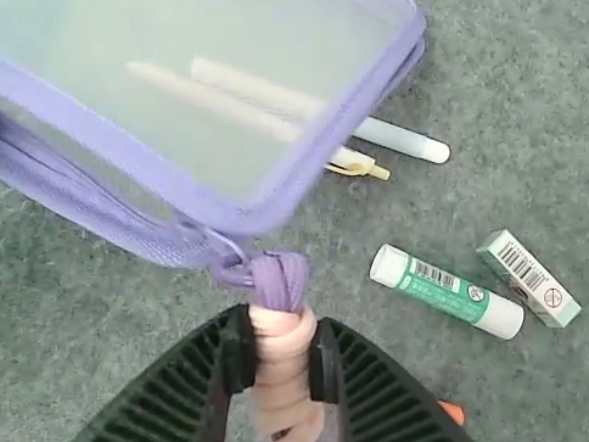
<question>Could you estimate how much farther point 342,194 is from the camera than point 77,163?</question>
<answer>Point 342,194 is farther by 13.1 cm.</answer>
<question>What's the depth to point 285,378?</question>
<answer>About 12.3 cm.</answer>
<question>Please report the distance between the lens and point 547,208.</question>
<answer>30.3 cm.</answer>
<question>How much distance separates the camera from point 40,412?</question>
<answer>The depth is 26.6 cm.</answer>
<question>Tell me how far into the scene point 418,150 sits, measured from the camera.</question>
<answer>I'd say 29.6 cm.</answer>
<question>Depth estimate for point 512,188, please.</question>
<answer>It's 30.3 cm away.</answer>
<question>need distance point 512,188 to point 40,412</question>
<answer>About 26.9 cm apart.</answer>
